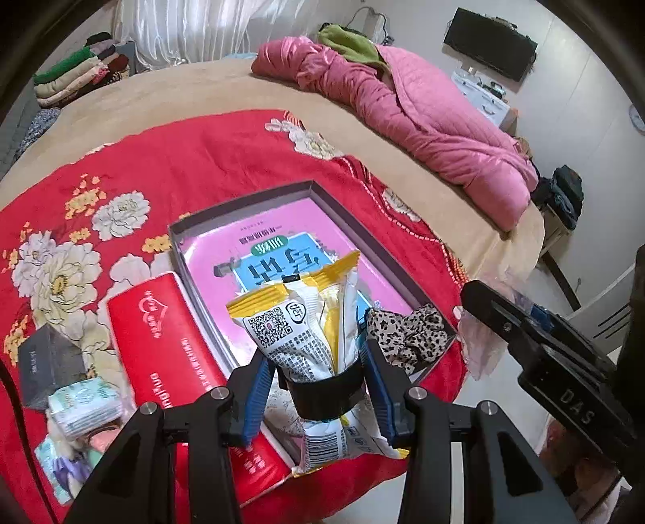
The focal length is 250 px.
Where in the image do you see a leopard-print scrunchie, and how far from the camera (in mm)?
(407,335), 253 mm

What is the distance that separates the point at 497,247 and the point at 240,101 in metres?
0.807

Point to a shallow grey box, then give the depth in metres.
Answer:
(242, 202), 0.309 metres

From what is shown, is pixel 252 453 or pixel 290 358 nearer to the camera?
pixel 290 358

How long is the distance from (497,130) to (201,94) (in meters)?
1.026

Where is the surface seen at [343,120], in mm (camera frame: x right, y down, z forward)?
(69, -485, 627)

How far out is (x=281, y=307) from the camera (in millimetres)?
104

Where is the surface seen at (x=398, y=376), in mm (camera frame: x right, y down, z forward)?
(30, 37, 88)

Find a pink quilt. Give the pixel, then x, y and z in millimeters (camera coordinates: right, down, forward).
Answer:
(423, 121), at (288, -445, 538)

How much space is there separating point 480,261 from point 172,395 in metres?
0.500

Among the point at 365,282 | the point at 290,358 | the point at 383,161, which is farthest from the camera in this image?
the point at 383,161

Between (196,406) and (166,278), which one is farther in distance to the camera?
(166,278)

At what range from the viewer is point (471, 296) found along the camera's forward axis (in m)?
0.122

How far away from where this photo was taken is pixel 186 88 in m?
0.616

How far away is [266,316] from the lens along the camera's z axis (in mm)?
103

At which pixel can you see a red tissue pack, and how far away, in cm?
(169, 339), 14.4 cm

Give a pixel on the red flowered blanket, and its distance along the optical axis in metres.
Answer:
(202, 161), 0.375 metres

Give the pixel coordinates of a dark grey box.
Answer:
(48, 359)

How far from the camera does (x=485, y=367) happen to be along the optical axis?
126 mm

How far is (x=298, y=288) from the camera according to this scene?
0.363 feet

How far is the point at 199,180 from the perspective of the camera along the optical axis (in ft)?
1.148

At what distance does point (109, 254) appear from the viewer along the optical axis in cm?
24.4

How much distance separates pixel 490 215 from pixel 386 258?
1.367 ft
